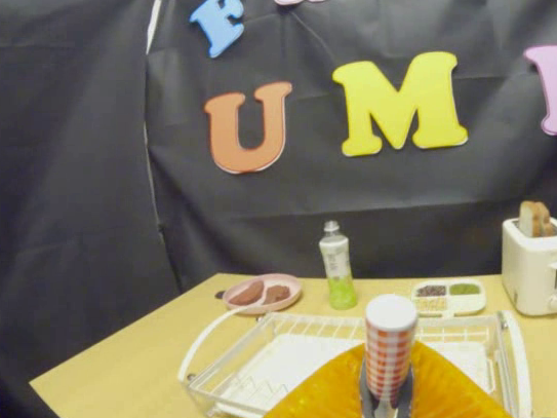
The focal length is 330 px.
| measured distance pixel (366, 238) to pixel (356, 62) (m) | 0.59 |
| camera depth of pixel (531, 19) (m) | 0.60 |
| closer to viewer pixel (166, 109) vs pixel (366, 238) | pixel (366, 238) |
